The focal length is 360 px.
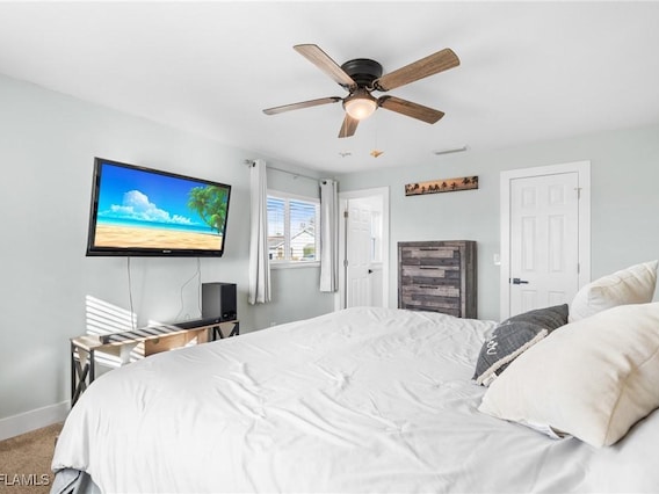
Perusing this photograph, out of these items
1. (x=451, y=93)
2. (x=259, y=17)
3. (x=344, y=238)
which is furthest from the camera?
(x=344, y=238)

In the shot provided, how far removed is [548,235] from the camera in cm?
376

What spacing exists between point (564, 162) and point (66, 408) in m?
4.99

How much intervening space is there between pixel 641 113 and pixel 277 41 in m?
3.09

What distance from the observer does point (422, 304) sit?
4.14 meters

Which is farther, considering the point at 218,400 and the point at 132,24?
the point at 132,24

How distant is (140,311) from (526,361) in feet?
10.3

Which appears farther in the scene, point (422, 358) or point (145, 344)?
point (145, 344)

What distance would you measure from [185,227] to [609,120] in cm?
396

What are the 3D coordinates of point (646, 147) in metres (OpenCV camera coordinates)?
(3.00, -0.94, 3.29)

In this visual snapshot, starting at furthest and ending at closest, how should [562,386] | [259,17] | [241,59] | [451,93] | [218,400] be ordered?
[451,93]
[241,59]
[259,17]
[218,400]
[562,386]

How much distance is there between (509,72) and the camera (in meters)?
2.31

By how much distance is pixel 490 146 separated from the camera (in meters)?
3.94

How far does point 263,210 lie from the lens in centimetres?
415

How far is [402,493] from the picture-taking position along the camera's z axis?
775 millimetres

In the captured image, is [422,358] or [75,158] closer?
[422,358]

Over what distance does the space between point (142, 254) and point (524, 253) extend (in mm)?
3814

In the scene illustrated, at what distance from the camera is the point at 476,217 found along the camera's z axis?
4210mm

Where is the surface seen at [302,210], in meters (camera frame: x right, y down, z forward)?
(-0.37, -0.50, 4.95)

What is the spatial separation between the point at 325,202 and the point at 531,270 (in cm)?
275

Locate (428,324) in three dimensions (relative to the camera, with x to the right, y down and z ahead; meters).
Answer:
(0.67, 0.52, 2.40)

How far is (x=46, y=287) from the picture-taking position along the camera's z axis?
2.68 metres

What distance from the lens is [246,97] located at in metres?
2.77
